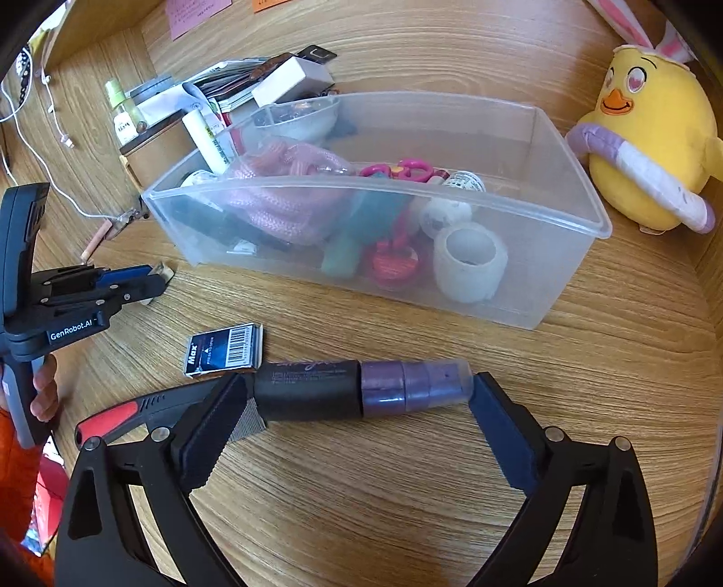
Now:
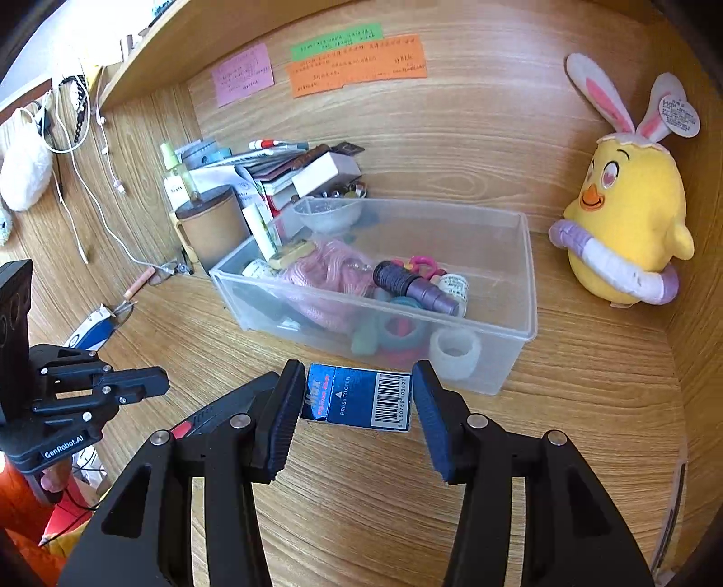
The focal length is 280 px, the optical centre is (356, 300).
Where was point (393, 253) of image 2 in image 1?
[377, 159]
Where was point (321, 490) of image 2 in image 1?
[292, 484]
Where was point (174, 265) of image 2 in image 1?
[130, 213]
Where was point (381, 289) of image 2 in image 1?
hidden
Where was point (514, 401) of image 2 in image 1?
[556, 338]
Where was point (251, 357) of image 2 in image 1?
[199, 297]
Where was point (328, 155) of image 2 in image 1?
[293, 59]
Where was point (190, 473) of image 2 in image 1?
on the gripper
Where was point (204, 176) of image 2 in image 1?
[152, 106]
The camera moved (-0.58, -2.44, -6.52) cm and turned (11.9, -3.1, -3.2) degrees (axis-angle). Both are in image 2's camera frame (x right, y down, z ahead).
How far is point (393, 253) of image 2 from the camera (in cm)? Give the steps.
In image 1: (377, 159)
Lens distortion: too large to triangulate
Depth ≈ 32.9 cm
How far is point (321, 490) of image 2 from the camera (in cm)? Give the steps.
In image 1: (292, 484)
Lens distortion: too large to triangulate
Depth ≈ 15.1 cm
